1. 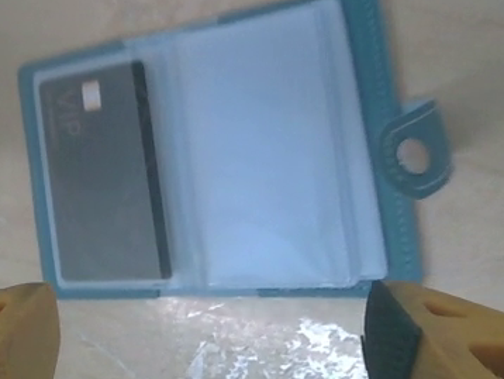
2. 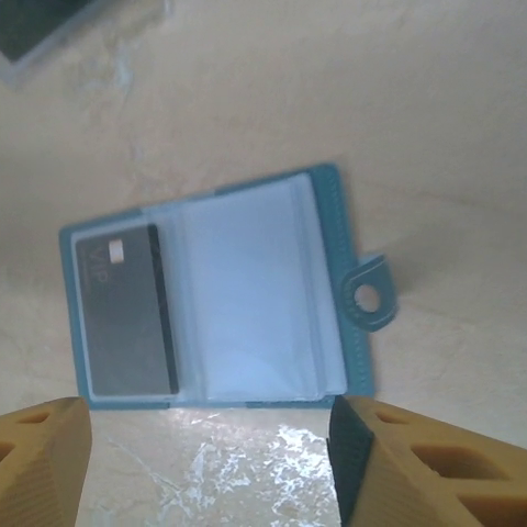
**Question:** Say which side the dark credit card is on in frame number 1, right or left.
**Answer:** left

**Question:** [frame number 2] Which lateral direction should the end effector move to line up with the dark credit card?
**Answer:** left

